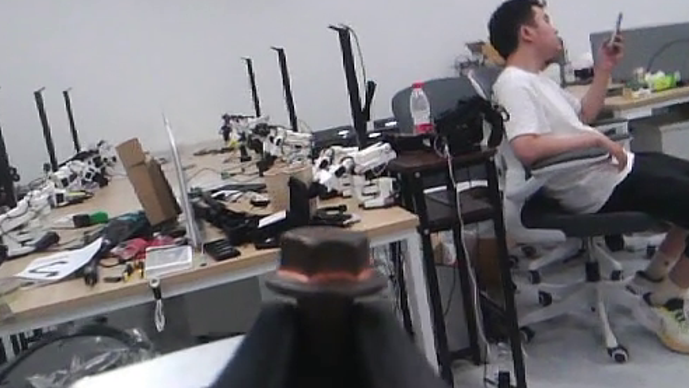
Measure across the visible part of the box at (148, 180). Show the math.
Actual span ≈ 31.5 cm
Edges: (130, 141), (167, 221)
Apparent span = sqrt((167 - 130)^2 + (221 - 141)^2) = 88 px
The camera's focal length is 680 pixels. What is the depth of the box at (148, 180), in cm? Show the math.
Distance = focal length * actual span / apparent span = 680 * 31.5 / 88 = 243.4 cm
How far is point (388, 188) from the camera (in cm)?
213.9
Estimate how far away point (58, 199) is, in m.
2.99
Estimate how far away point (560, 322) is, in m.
2.90
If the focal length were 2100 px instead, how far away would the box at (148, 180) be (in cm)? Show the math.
Distance = focal length * actual span / apparent span = 2100 * 31.5 / 88 = 751.7 cm
